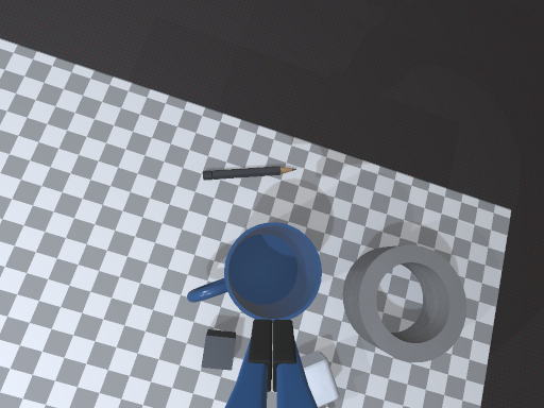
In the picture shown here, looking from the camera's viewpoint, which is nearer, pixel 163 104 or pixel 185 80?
pixel 163 104

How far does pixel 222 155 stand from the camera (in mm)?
375

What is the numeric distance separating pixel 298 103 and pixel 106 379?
0.980 m

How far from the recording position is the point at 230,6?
3.787 feet

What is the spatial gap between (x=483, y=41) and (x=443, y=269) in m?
1.304

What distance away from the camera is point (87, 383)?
0.322 meters

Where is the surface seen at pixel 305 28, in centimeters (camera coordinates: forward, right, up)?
(117.5, 11.8, 61.9)

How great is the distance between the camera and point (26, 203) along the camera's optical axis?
342mm

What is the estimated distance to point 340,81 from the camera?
1.157 metres

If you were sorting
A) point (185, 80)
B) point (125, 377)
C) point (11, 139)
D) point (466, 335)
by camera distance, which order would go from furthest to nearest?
point (185, 80)
point (466, 335)
point (11, 139)
point (125, 377)

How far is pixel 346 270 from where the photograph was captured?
14.57 inches

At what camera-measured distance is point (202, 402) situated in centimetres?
33.1

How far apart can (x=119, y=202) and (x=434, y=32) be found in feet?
4.357

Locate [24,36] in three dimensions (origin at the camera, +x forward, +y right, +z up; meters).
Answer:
(1.051, -0.778, 0.527)

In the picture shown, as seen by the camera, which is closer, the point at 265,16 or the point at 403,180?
the point at 403,180

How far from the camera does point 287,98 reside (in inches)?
44.18

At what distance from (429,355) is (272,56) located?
3.473 ft
